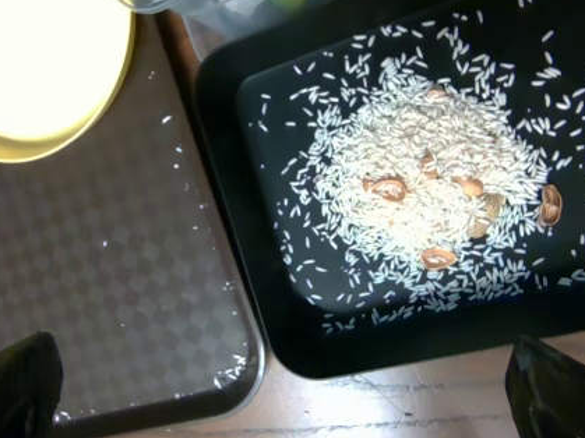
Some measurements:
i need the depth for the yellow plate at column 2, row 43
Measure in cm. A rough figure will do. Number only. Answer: 30
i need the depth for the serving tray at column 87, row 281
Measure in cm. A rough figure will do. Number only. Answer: 32
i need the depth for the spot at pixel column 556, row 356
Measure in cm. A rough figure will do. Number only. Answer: 8
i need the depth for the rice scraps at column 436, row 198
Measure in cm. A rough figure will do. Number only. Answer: 26
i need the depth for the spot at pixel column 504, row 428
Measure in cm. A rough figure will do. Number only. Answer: 27
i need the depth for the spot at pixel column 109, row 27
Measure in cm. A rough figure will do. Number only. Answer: 28
